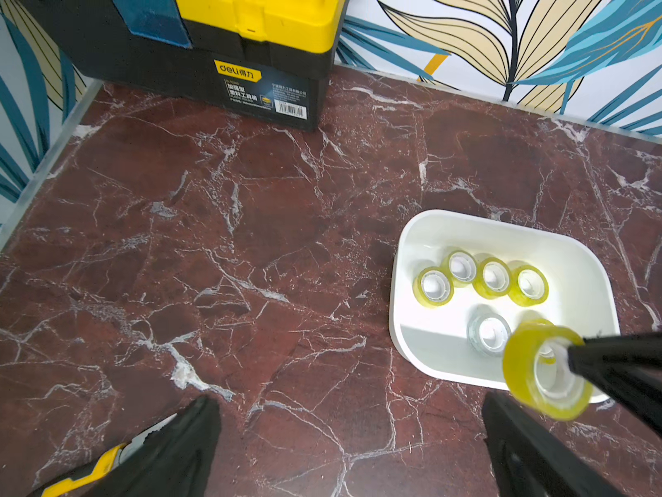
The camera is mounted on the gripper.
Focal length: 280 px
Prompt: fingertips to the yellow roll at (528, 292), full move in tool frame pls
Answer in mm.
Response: Right 228mm, then down 122mm, then forward 231mm.

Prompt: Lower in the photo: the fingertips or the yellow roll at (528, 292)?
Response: The fingertips.

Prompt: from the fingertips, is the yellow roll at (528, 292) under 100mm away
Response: No.

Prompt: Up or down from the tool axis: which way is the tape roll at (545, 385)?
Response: Down.

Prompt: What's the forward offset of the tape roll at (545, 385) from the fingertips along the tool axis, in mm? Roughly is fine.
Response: About 47mm.

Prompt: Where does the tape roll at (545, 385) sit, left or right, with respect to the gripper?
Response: Right.

